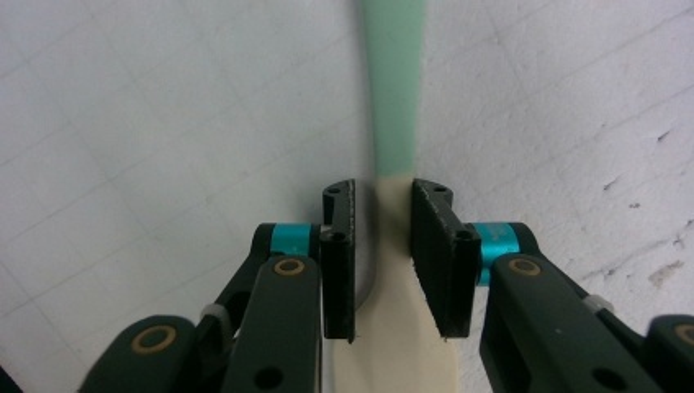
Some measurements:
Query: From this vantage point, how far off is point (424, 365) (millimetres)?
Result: 103 millimetres
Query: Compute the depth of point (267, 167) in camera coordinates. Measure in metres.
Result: 0.106 metres
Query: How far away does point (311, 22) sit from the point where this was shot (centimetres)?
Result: 9.7 centimetres
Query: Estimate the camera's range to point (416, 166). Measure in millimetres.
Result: 105 millimetres
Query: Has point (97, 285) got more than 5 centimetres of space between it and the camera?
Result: Yes
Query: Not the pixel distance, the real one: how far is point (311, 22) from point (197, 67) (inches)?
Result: 1.4 inches
